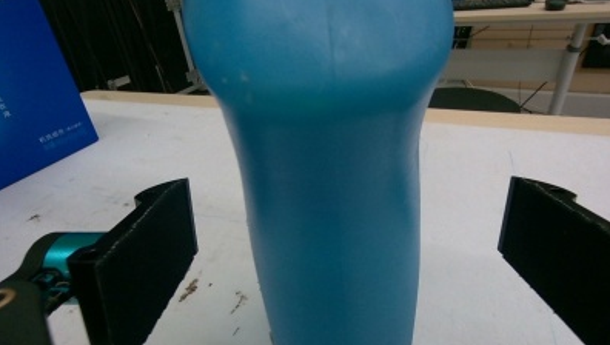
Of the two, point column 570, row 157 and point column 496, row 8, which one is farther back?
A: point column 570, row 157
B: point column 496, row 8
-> B: point column 496, row 8
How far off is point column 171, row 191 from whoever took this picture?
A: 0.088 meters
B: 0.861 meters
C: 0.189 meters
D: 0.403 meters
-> A: 0.088 meters
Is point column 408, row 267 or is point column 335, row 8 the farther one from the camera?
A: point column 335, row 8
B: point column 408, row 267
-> B: point column 408, row 267
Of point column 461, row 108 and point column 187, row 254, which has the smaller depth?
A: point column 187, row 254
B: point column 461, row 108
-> A: point column 187, row 254
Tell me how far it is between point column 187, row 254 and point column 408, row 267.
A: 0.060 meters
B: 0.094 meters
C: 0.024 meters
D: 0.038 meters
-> A: 0.060 meters
